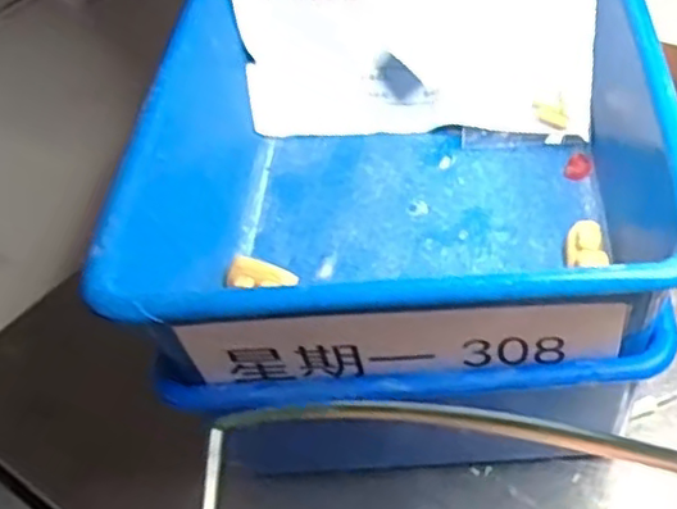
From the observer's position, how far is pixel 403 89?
339 mm

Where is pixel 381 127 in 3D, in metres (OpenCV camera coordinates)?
(0.018, -0.054, 0.344)

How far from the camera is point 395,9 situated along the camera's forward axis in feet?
1.084

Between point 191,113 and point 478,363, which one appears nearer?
point 478,363

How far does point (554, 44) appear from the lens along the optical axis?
31.3cm

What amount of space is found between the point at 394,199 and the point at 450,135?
1.64 inches

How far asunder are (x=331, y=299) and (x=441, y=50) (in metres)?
0.168

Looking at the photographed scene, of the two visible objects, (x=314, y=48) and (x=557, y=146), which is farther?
(x=314, y=48)

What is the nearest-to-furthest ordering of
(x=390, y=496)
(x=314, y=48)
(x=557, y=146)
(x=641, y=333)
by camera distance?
(x=641, y=333)
(x=390, y=496)
(x=557, y=146)
(x=314, y=48)

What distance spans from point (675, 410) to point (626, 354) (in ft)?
0.242

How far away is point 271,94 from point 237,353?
6.05 inches

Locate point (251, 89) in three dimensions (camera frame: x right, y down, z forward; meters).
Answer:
(-0.035, -0.069, 0.345)

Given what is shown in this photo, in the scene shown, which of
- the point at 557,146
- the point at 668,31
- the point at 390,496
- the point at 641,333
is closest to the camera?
the point at 641,333

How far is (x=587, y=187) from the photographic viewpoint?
11.75 inches

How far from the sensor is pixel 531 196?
29.9 cm

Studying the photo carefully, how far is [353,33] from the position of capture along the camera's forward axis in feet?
1.105

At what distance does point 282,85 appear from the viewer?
346mm

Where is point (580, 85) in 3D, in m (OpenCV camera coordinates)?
(0.094, -0.066, 0.309)

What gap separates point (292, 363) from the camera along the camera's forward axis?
0.226 meters

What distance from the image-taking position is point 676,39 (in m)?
0.450

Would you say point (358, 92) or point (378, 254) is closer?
point (378, 254)

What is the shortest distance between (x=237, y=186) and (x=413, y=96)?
0.272 feet

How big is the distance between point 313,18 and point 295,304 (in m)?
0.174
